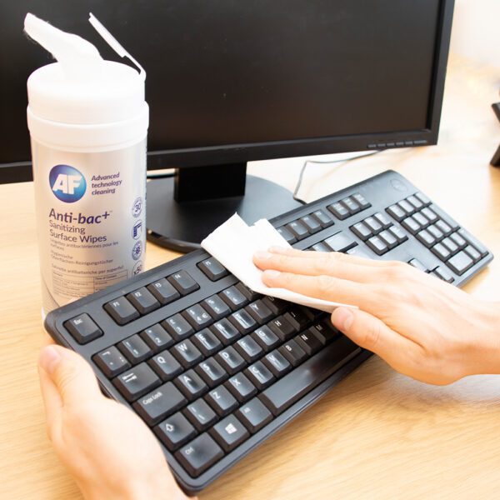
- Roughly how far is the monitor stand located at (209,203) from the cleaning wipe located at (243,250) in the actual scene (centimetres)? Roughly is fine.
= 15
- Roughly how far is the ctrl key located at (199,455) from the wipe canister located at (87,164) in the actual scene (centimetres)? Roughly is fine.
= 20
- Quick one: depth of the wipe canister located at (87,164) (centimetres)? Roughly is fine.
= 68
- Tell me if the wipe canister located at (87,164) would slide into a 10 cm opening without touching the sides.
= Yes
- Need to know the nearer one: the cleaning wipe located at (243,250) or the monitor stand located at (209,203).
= cleaning wipe
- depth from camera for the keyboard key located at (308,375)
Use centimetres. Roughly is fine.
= 73
